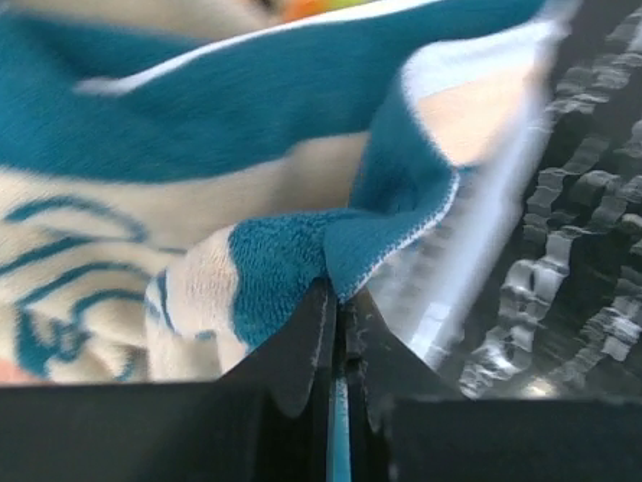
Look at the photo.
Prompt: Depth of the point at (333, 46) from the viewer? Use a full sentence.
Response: From where the picture was taken, the point at (333, 46) is about 214 mm away.

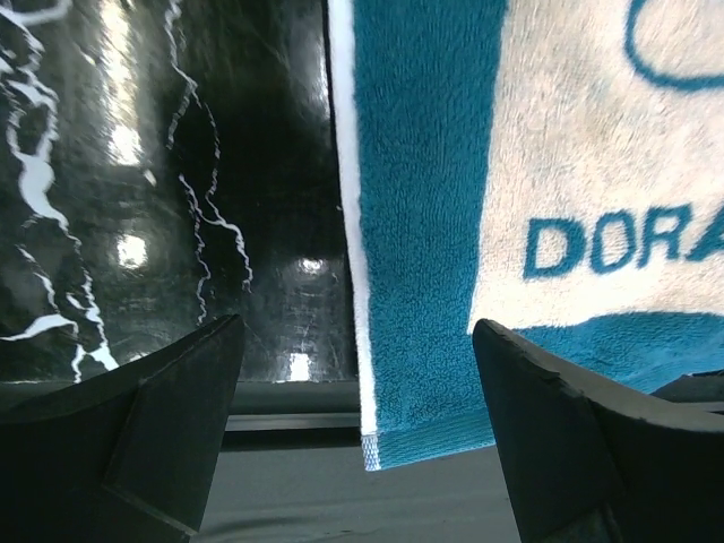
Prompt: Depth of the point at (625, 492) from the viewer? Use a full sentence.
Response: From where the picture was taken, the point at (625, 492) is about 65 mm away.

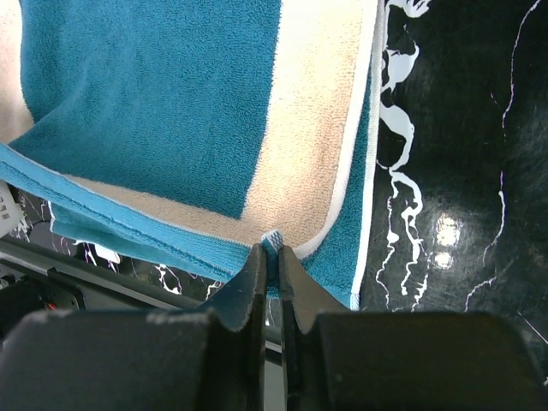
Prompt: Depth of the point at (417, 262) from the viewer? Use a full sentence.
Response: From where the picture was taken, the point at (417, 262) is about 205 mm away.

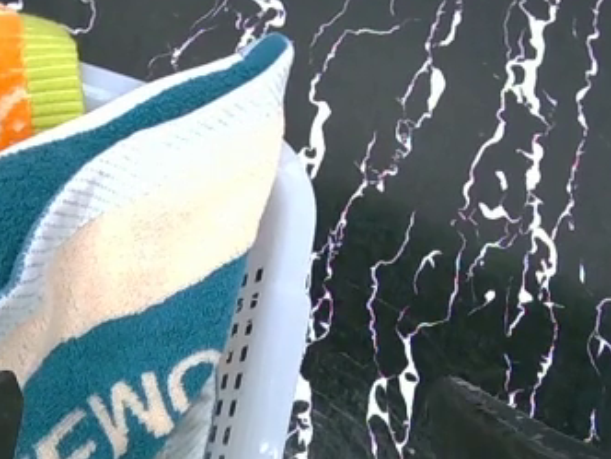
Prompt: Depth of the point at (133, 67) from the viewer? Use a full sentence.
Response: From where the picture was taken, the point at (133, 67) is about 382 mm away.

